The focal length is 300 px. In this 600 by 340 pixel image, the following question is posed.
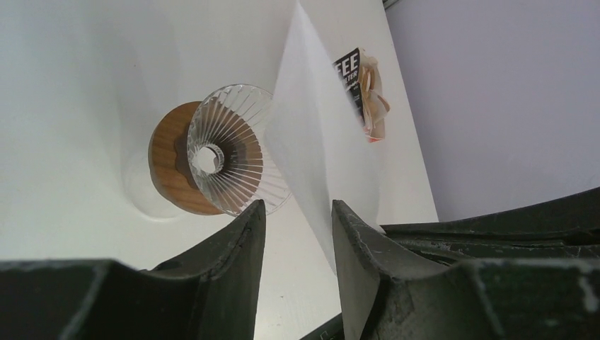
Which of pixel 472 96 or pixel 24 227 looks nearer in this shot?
pixel 24 227

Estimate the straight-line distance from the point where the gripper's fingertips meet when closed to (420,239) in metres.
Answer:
0.063

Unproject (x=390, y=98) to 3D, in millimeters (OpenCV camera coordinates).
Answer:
(218, -178, 747)

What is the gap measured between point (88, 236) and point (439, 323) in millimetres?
363

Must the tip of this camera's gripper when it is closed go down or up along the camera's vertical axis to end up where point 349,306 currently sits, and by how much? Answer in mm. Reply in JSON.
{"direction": "down", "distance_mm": 24}

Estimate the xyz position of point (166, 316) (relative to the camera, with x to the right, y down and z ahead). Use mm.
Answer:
(-21, 23, 47)

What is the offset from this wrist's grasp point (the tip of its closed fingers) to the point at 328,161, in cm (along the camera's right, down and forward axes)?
(1.5, -2.2, 0.7)

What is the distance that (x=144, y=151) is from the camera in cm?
36.3

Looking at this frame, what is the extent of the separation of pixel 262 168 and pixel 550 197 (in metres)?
0.687

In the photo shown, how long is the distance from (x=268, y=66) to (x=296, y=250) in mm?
307

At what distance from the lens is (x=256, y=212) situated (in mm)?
124

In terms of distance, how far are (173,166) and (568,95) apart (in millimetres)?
762

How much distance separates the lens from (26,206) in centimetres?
28.6

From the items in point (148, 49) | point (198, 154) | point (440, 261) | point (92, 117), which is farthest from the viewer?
point (148, 49)

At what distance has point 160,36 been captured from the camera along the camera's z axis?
0.404 meters

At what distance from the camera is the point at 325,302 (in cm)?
49.4

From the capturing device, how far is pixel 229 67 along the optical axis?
464 mm

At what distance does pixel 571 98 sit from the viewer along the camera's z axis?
2.006 feet

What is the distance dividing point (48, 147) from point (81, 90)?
2.85 inches

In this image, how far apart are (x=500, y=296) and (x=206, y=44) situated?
48.7 centimetres

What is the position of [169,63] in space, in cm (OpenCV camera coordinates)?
(-17.7, -14.4, 40.4)

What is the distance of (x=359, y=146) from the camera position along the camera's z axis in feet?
0.542

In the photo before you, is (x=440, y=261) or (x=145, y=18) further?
(x=145, y=18)

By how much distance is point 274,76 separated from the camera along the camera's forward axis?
1.701 feet

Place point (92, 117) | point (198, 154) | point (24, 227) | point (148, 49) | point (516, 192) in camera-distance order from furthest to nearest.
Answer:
point (516, 192)
point (148, 49)
point (92, 117)
point (24, 227)
point (198, 154)

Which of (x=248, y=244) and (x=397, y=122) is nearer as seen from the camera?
(x=248, y=244)

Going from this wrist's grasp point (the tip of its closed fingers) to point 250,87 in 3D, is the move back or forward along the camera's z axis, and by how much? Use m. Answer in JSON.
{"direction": "forward", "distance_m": 0.069}
